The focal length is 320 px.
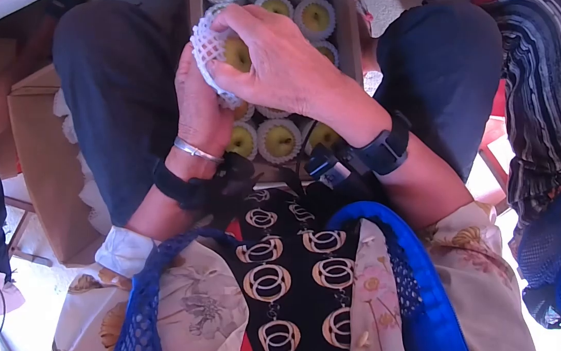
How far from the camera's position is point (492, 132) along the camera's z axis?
29.41 inches

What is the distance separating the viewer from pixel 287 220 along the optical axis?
342 mm

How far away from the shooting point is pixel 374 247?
0.25m

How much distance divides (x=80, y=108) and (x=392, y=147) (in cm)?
29.9

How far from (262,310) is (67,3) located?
0.82 meters

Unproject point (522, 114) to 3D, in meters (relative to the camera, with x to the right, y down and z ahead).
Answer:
(0.402, -0.085, 0.398)

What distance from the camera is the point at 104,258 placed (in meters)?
0.28

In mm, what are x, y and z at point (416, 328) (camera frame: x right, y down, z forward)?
(90, 99, 174)

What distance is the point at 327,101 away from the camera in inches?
9.69

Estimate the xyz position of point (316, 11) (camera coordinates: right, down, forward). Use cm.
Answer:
(7.3, -29.5, 52.0)

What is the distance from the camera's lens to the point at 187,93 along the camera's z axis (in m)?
0.27

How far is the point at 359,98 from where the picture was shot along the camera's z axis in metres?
0.25

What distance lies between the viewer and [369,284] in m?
0.22

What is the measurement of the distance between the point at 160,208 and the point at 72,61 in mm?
173

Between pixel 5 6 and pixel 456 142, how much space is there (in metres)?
0.61

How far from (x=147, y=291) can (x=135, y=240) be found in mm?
97

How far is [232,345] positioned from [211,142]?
17.7 cm

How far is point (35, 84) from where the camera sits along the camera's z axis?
0.49 m
